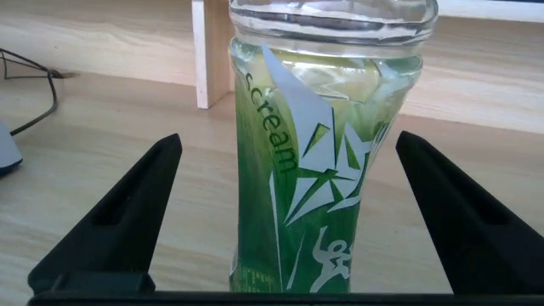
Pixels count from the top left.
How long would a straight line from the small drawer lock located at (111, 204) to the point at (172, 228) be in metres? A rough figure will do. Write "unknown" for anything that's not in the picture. unknown
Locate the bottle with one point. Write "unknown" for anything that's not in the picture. (323, 170)
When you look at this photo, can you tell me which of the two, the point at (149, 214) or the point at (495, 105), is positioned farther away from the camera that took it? point at (495, 105)
